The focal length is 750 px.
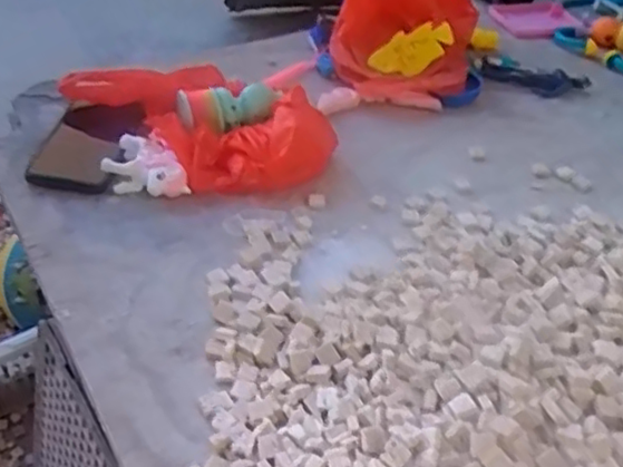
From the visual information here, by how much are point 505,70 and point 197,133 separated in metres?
0.411

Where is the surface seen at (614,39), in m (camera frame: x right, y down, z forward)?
(0.388, -0.250, 0.997)

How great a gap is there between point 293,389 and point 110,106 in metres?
0.424

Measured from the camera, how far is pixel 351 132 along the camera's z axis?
0.826 meters

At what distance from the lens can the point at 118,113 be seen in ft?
2.671

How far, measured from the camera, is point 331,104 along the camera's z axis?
2.815 feet

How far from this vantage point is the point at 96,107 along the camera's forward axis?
0.808 metres

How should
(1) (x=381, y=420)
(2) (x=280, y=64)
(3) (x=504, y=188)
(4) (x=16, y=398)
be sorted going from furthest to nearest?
(4) (x=16, y=398), (2) (x=280, y=64), (3) (x=504, y=188), (1) (x=381, y=420)

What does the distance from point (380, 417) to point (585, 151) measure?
1.498 ft

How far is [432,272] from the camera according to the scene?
0.662 m

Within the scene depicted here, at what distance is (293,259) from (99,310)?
17.3 centimetres

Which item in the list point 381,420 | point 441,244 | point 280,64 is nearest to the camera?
point 381,420

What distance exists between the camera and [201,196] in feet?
2.336

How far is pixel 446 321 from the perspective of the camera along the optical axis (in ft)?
1.925

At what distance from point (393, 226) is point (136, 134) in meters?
0.281

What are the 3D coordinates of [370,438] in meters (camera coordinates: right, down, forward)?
(0.037, 0.131, 0.491)

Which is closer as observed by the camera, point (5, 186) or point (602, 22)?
point (5, 186)

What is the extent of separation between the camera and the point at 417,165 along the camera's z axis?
787 millimetres

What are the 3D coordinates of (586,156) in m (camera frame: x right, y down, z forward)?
(0.291, -0.083, 0.826)

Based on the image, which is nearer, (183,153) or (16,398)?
(183,153)

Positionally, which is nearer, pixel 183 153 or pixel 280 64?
pixel 183 153

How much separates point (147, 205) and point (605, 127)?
1.705 ft

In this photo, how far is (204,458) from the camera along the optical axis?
0.505 metres
